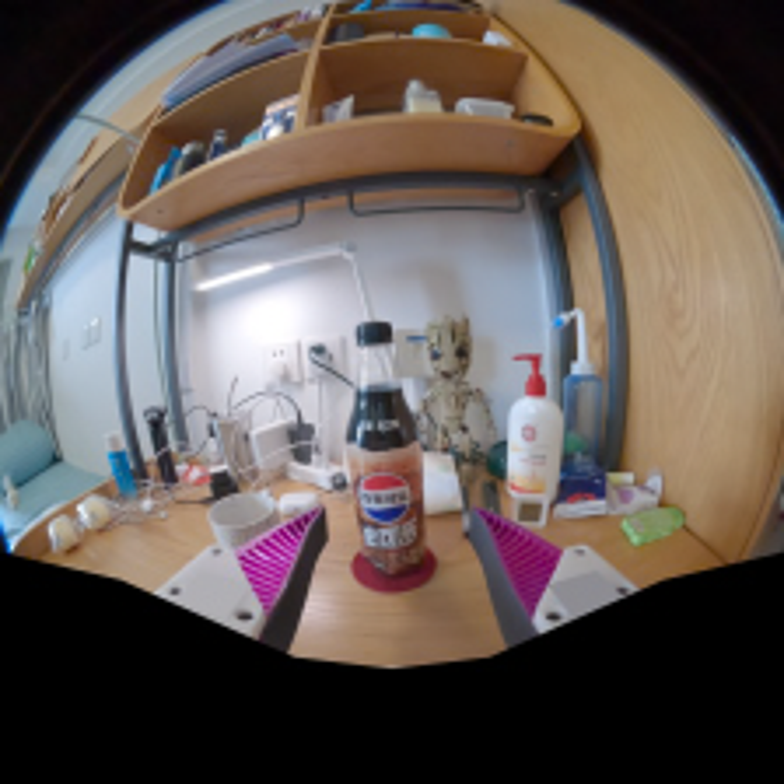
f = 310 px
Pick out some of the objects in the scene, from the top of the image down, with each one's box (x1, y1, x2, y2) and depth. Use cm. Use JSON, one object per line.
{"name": "white desk lamp", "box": [192, 242, 371, 322], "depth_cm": 48.6}
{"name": "clear blue wash bottle", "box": [553, 308, 602, 476], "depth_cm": 45.0}
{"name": "wooden groot figurine", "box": [416, 315, 497, 480], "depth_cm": 43.0}
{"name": "pepsi bottle", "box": [346, 322, 427, 578], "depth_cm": 22.8}
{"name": "white pump bottle", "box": [508, 354, 564, 525], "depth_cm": 35.5}
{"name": "white power strip", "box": [248, 420, 294, 469], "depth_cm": 50.5}
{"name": "white power strip", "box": [287, 462, 343, 490], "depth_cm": 48.5}
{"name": "blue small box", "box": [556, 469, 606, 504], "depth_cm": 34.4}
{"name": "white mug", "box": [206, 490, 280, 550], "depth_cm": 31.2}
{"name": "dark red round coaster", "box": [350, 550, 438, 592], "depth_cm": 25.9}

